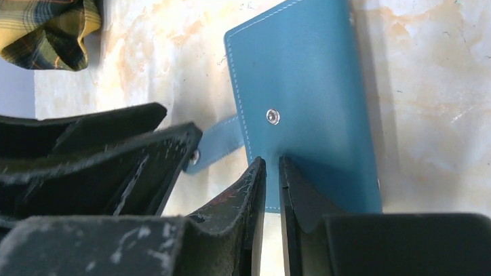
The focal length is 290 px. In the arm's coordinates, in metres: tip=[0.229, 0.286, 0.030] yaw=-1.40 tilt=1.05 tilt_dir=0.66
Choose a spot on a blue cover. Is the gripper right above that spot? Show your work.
Blue cover: at (292, 48)
Going straight down, the gripper lands at: (277, 161)
Gap right in the image ≈ 0.016 m
Gap up in the image ≈ 0.054 m
Image right, in the arm's axes = (cos(yaw), sin(yaw)) = (cos(-1.40), sin(-1.40)) = (0.170, -0.985)
Image up, in the arm's axes = (-sin(yaw), cos(yaw)) = (0.985, 0.170)
Move = gap right × image right + gap up × image up = 0.016 × (0.170, -0.985) + 0.054 × (0.985, 0.170) = (0.056, -0.007) m
Goal = tip + move = (0.229, 0.286) + (0.056, -0.007) = (0.285, 0.279) m
Distance to move = √(0.056² + (-0.007)²) = 0.056 m
Lined up (within 0.02 m)? 0.056 ≥ 0.02, so no
